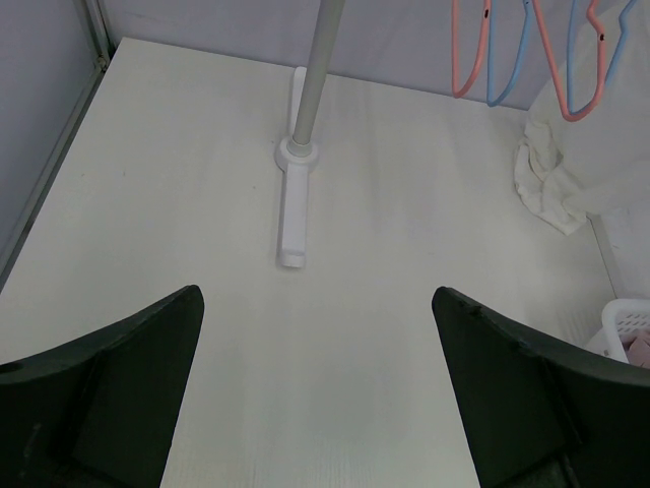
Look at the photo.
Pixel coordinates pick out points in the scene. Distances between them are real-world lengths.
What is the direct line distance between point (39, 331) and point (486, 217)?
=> It comes to 593 millimetres.
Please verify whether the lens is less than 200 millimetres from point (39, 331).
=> no
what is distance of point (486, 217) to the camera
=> That's 604 millimetres.
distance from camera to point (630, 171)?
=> Roughly 506 millimetres.
